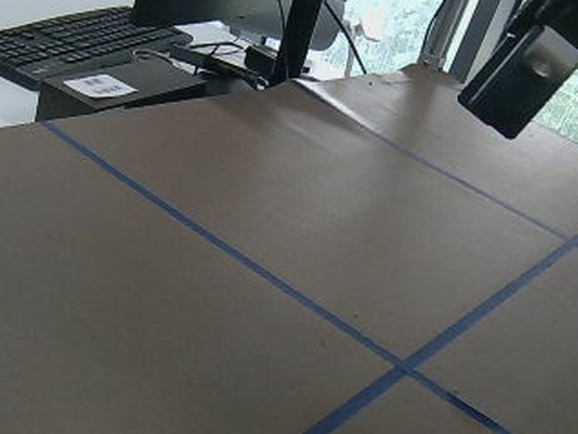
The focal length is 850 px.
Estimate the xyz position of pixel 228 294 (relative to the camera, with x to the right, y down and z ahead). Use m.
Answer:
(-0.044, 0.057, 0.614)

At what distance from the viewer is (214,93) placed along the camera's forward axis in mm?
1099

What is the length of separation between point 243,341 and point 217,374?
4.6 centimetres

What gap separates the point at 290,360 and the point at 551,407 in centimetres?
20.1

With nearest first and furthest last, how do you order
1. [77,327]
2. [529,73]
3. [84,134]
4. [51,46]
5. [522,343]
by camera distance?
[529,73] < [77,327] < [522,343] < [84,134] < [51,46]

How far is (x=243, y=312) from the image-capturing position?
0.599 m

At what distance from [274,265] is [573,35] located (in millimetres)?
403

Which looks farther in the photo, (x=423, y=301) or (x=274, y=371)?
(x=423, y=301)

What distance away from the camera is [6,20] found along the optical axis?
48.55 inches

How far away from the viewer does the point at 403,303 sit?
68.4 cm

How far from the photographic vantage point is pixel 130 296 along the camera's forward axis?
0.573 metres

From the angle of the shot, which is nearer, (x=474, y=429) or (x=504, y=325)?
(x=474, y=429)

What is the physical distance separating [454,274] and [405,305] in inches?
3.85

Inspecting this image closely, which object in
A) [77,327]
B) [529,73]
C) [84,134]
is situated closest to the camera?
[529,73]

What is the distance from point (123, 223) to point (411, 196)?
34.8 centimetres

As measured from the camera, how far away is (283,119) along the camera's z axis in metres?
0.967

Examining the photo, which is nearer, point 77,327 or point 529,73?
point 529,73

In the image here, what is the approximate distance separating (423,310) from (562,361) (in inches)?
4.63

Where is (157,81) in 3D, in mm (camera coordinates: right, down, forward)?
(-160, -164, 1046)

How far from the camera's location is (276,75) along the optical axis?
1.164m

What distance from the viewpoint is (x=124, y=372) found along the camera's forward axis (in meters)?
0.499

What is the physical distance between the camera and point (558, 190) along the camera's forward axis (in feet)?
3.458

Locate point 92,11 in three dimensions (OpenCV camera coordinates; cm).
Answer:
(-30.7, -31.7, 134.1)
